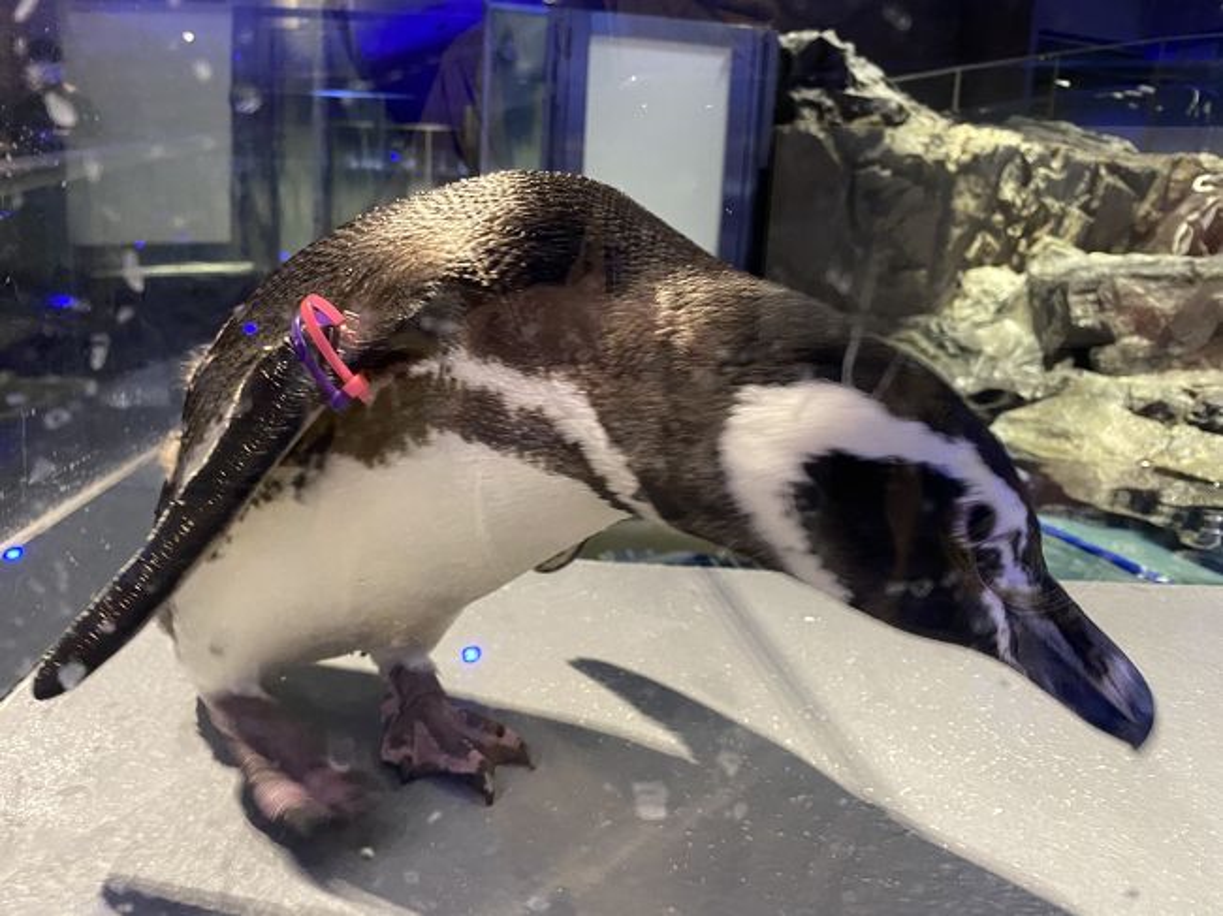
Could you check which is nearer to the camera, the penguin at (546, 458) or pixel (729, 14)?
The penguin at (546, 458).
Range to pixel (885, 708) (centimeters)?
104.0 centimeters.
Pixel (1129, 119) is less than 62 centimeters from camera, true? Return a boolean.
False
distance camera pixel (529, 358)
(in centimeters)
79.2 centimeters.
